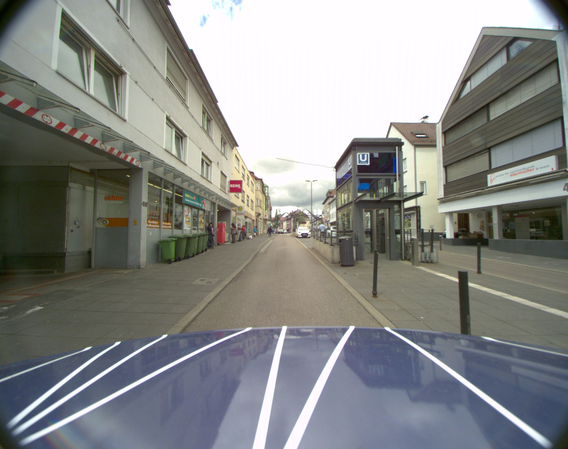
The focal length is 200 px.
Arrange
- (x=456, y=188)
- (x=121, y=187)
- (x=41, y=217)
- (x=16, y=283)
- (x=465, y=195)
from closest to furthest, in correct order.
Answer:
(x=16, y=283) → (x=41, y=217) → (x=121, y=187) → (x=465, y=195) → (x=456, y=188)

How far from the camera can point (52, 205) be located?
6001mm

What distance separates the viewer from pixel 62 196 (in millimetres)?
5997

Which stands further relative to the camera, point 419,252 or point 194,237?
point 194,237

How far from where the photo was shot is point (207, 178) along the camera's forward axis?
13.2 metres

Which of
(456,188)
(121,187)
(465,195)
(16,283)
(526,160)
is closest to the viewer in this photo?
(16,283)

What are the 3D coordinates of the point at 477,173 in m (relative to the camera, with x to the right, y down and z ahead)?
(12.67, -3.52, 13.14)

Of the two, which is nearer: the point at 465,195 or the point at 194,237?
the point at 194,237

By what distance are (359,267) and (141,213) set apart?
7825mm

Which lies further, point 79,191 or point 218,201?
point 218,201

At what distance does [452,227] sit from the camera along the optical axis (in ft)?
50.2

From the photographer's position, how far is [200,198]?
11.4 meters

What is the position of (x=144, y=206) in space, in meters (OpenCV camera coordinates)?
(-4.84, -0.68, 6.85)

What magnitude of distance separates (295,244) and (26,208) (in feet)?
49.5

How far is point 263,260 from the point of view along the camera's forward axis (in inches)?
388

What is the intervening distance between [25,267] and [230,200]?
12.4 metres

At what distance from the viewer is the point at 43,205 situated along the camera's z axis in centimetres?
601

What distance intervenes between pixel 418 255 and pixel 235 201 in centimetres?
1641

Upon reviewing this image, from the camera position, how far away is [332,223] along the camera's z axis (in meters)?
56.3

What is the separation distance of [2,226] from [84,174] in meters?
2.60

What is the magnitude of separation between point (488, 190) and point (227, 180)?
17889 mm

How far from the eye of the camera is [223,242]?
14.5 metres

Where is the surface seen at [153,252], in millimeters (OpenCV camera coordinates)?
(-4965, 945, 7501)
